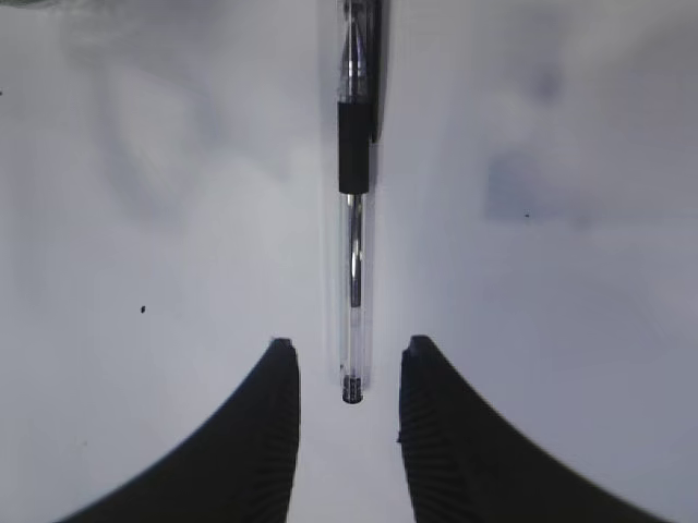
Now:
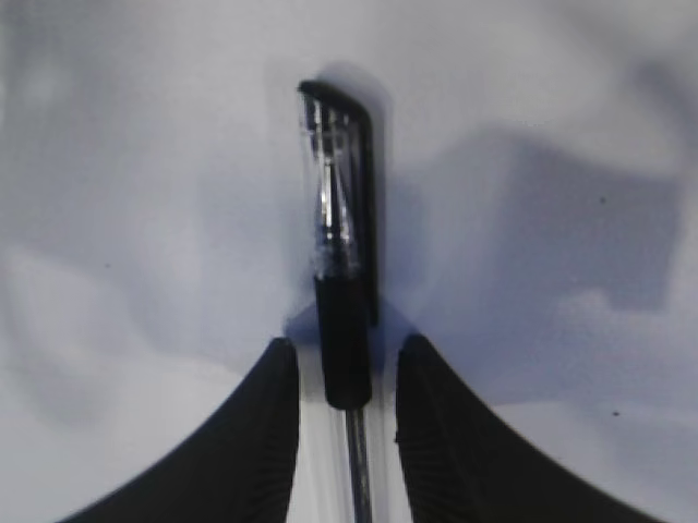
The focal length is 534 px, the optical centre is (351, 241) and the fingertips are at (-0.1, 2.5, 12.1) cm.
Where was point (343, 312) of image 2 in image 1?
[354, 123]
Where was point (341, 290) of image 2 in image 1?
[355, 108]
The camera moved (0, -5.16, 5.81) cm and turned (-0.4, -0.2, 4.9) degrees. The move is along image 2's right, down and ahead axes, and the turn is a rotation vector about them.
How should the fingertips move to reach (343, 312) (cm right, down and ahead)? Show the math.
In image 1: (354, 123)
Lens distortion: small
Corrected for the turn = (354, 123) rotated by (0.4, 0.2, -4.9) degrees = (346, 119)
Shift in y = 119 − 312 = -193 px
Pixels from centre = 119 − 241 = -122 px
Depth = (focal length × move down − pixels from centre × move ahead) ÷ shift = (534 × (-5.16) − (-122) × 5.81) ÷ (-193) = (-2755.44 − (-708.82)) ÷ (-193) = -2046.62 ÷ (-193) = 10.6 cm
Right of the camera = (x − centre x) × depth ÷ focal length = (343 − 351) × 10.6 ÷ 534 = -0.2 cm
Down from the camera = (y − centre y) × depth ÷ focal length = (312 − 241) × 10.6 ÷ 534 = 1.4 cm
Offset = (right, down, depth) − fingertips = (-0.2, 1.4, 10.6) − (-0.1, 2.5, 12.1) = (-0.1, -1.1, -1.5) cm
Would the fingertips close on that exact spot? maybe
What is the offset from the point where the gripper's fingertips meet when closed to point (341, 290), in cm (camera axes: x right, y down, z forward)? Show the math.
In image 1: (355, 108)
Lens distortion: small
Corrected for the turn = (355, 108) rotated by (0.4, 0.2, -4.9) degrees = (345, 104)
Shift in y = 104 − 290 = -186 px
Pixels from centre = 104 − 241 = -137 px
Depth = (focal length × move down − pixels from centre × move ahead) ÷ shift = (534 × (-5.16) − (-137) × 5.81) ÷ (-186) = (-2755.44 − (-795.97)) ÷ (-186) = -1959.47 ÷ (-186) = 10.5 cm
Right of the camera = (x − centre x) × depth ÷ focal length = (341 − 351) × 10.5 ÷ 534 = -0.2 cm
Down from the camera = (y − centre y) × depth ÷ focal length = (290 − 241) × 10.5 ÷ 534 = 1.0 cm
Offset = (right, down, depth) − fingertips = (-0.2, 1.0, 10.5) − (-0.1, 2.5, 12.1) = (-0.1, -1.5, -1.6) cm
Would the fingertips close on that exact spot? no
